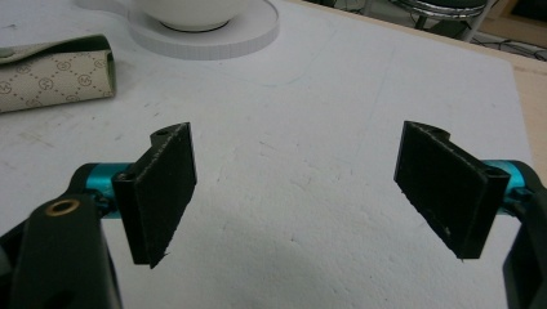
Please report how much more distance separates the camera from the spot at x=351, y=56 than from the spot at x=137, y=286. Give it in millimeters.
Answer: 166 millimeters.
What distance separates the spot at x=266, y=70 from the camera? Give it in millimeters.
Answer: 263 millimeters.
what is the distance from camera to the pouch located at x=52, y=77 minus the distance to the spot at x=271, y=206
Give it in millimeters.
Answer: 33 millimeters.
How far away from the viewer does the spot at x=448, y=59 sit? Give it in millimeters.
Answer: 307 millimeters.
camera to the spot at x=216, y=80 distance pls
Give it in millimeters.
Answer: 246 millimeters.
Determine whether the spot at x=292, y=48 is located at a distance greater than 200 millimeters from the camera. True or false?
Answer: True.
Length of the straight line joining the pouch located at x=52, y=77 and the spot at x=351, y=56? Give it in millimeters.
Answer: 263 millimeters.
